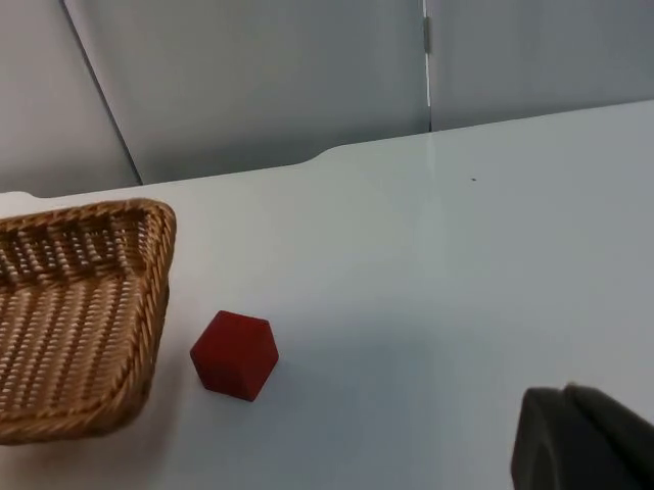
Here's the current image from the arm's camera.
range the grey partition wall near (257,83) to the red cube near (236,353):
16.3 inches
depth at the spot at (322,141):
32.9 inches
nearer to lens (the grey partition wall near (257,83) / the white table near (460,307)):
The white table
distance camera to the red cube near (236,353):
19.3 inches
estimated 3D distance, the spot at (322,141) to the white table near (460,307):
14.4 inches
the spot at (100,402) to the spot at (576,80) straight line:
26.5 inches
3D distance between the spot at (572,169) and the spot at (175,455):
19.9 inches
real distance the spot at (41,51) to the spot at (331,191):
15.2 inches
